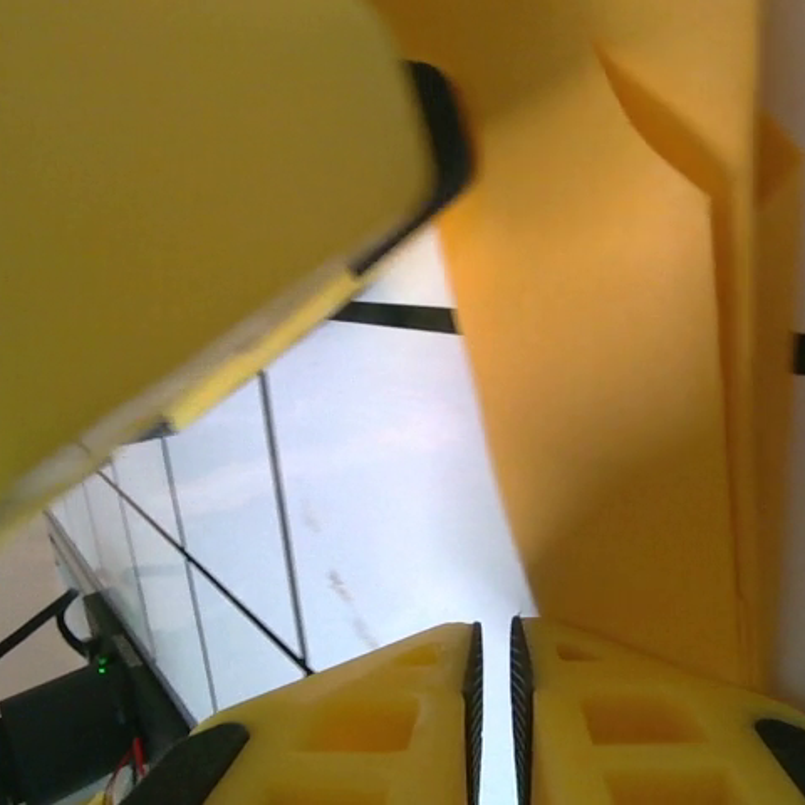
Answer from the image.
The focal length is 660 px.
sideways offset of the paper at (x=619, y=386) from fingertips (millimetres): right by 13
Cam-frame TCP up/down to face the paper at (x=619, y=386): up
